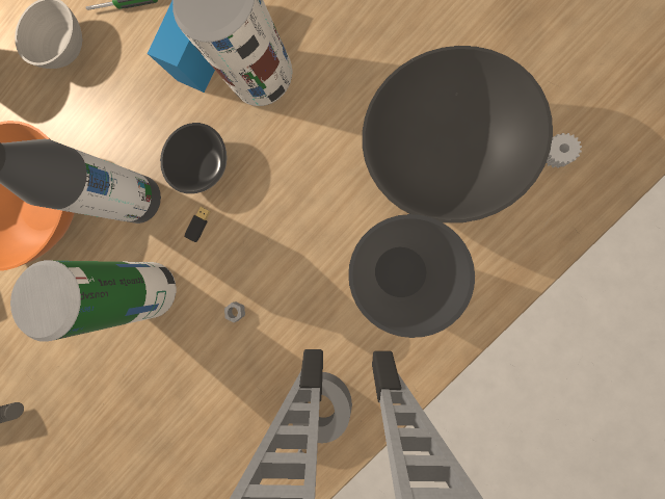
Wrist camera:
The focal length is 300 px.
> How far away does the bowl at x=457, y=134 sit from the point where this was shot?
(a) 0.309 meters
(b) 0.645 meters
a
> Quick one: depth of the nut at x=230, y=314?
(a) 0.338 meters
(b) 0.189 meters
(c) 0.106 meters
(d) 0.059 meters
a
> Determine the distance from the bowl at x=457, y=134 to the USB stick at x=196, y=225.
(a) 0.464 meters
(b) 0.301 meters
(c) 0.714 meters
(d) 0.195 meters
b
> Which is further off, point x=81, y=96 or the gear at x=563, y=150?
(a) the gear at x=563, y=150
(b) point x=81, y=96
b
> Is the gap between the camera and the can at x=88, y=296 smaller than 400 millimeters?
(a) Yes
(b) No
a
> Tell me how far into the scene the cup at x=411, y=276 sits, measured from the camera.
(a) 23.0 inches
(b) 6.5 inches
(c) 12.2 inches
c
